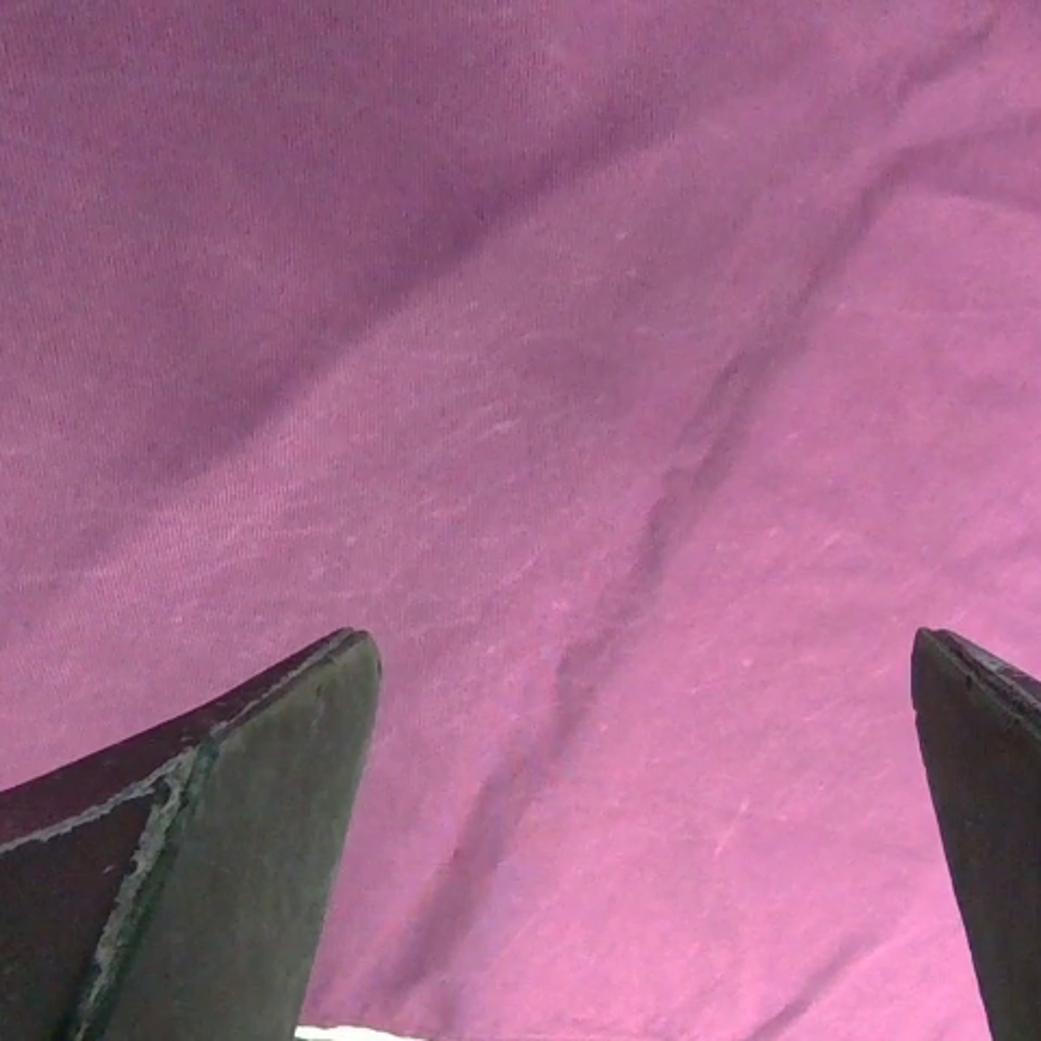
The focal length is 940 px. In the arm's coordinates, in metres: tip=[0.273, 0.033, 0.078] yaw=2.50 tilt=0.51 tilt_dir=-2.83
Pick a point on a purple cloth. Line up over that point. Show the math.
Purple cloth: at (634, 348)
Going straight down, the gripper lands at: (553, 489)
Offset right in the picture ≈ 0.017 m
Offset up in the picture ≈ 0.030 m
Picture right, in the arm's axes = (cos(yaw), sin(yaw)) = (cos(2.50), sin(2.50)) = (-0.801, 0.598)
Picture up, in the arm's axes = (-sin(yaw), cos(yaw)) = (-0.598, -0.801)
Move = offset right × picture right + offset up × picture up = 0.017 × (-0.801, 0.598) + 0.030 × (-0.598, -0.801) = (-0.032, -0.014) m
Target = tip + move = (0.273, 0.033) + (-0.032, -0.014) = (0.241, 0.019) m
Length of the move = √((-0.032)² + (-0.014)²) = 0.035 m
Lined up to begin with (within 0.02 m)? 0.035 ≥ 0.02, so no
